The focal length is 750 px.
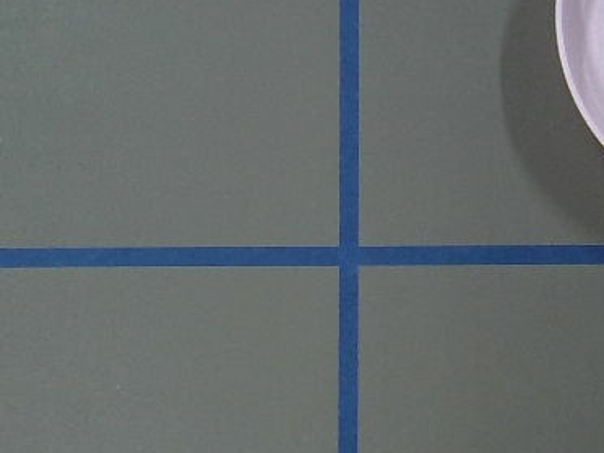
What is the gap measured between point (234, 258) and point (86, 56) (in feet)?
0.44

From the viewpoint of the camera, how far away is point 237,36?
0.41m

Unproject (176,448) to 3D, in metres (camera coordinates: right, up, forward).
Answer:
(-0.065, -0.115, 0.390)

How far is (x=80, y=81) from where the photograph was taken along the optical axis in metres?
0.42

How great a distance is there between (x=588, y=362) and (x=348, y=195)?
0.15m

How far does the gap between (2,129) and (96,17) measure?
7.8 cm

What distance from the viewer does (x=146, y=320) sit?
1.310 feet

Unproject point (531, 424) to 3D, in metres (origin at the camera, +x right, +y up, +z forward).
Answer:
(0.118, -0.102, 0.374)

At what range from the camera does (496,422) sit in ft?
1.23

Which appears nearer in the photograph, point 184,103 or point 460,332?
point 460,332

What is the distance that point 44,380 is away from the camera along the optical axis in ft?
1.32

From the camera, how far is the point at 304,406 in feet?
1.27

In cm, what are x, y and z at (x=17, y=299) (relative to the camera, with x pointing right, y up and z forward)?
(-14.9, -3.9, 40.7)

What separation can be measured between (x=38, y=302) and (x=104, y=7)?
0.527ft

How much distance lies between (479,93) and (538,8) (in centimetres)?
5.4

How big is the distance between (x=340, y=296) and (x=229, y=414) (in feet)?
0.28

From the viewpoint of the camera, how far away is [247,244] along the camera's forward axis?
0.40m

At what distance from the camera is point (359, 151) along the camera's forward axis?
1.307 feet

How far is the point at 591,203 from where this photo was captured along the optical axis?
0.38 metres
